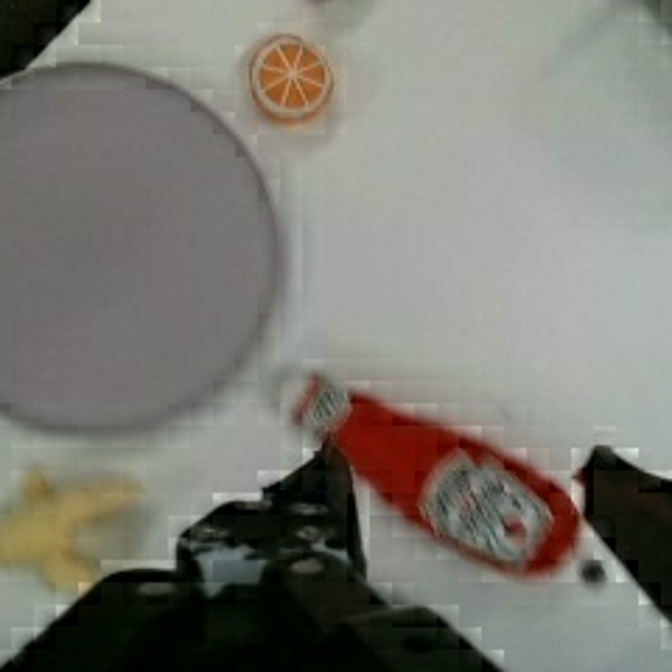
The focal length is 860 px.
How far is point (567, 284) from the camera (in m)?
0.577
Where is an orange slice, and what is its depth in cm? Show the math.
Pixel: (289, 77)
Opposite edges: (247, 79), (331, 79)
Size in pixels = 331 - 247 = 84 px
Real size: about 5.5 cm
Depth = focal length * real size / size in pixels = 860 * 5.5 / 84 = 56.3 cm
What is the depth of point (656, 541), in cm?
15.3
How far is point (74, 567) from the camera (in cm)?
56.3
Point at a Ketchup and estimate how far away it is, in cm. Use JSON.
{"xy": [449, 485], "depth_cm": 51.8}
